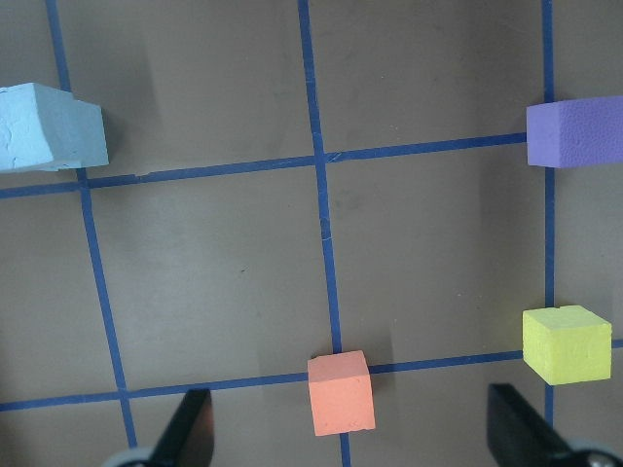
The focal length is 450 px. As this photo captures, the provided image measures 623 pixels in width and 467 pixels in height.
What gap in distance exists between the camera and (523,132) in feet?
1.510

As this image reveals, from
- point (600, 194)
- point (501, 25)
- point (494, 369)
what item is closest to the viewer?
point (501, 25)

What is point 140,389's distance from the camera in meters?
0.507

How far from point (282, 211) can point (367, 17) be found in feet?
0.682

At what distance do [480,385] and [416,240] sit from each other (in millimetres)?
185

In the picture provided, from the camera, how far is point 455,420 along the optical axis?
0.518 m

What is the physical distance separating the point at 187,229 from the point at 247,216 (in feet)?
0.213

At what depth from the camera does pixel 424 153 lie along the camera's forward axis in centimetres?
46.3

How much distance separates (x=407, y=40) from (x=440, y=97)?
0.065 meters

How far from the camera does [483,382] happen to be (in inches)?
20.07

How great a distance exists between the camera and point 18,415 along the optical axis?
51.1cm

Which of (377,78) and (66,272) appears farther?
(66,272)

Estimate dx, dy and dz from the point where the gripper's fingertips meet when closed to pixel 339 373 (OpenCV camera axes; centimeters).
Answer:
(1.4, 8.2, 29.3)

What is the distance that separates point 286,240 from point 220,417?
21.9 centimetres

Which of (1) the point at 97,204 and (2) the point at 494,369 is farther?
(2) the point at 494,369

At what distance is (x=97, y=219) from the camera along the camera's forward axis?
0.471 meters

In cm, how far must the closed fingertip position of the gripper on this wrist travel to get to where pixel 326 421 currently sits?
31.5

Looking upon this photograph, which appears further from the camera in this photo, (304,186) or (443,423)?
(443,423)

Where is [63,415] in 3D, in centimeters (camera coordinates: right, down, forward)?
(-28.3, 20.7, 51.1)

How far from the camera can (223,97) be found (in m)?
0.451

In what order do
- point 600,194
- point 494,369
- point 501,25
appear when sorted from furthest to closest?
point 494,369
point 600,194
point 501,25

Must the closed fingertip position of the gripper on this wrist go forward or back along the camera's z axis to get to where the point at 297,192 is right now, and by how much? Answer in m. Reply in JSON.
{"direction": "forward", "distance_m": 0.308}

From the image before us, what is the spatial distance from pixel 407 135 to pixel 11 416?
539 millimetres

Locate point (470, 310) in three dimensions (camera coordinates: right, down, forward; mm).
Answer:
(171, 84, 494)

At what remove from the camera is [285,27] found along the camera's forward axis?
43.9cm

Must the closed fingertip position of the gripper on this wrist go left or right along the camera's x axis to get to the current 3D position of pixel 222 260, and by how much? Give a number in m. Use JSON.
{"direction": "left", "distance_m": 0.108}

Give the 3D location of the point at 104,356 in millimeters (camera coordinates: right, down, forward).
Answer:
(-230, 136, 499)
